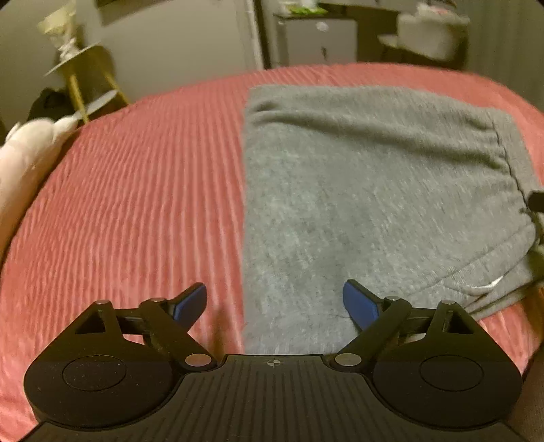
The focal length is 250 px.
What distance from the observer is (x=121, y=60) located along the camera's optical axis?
1.277 m

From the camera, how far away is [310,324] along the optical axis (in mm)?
160

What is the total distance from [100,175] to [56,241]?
12.4 centimetres

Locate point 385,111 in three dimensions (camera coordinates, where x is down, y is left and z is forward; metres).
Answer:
(-0.131, -0.129, 0.252)

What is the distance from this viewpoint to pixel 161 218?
251 mm

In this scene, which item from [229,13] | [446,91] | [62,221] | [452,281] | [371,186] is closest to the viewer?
[452,281]

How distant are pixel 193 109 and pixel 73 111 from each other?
63.05 inches

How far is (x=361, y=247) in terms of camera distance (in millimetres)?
194

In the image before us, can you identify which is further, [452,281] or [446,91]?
[446,91]

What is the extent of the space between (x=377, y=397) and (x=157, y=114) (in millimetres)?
506

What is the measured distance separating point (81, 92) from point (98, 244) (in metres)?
1.868

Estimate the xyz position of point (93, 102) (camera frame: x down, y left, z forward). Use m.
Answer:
(-0.857, 1.249, 1.308)

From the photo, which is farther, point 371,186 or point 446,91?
point 446,91

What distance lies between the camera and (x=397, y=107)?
0.251 m

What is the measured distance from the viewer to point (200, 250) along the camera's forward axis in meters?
0.220

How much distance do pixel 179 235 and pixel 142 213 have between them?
0.219ft

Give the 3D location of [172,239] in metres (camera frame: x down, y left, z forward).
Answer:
(0.013, 0.095, 0.232)

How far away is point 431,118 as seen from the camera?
23.2cm

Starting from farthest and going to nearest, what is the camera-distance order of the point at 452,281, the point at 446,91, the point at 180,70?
the point at 180,70 > the point at 446,91 > the point at 452,281

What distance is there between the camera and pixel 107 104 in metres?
1.379

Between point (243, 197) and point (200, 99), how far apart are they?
28.6cm

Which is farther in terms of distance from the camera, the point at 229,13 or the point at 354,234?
the point at 229,13

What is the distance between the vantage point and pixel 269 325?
16.4 cm
